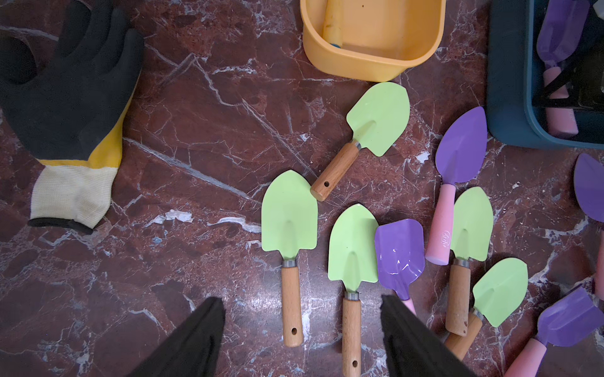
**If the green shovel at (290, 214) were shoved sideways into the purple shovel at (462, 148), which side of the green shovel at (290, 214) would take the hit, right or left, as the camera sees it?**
right

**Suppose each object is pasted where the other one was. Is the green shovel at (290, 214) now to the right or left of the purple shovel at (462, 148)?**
right

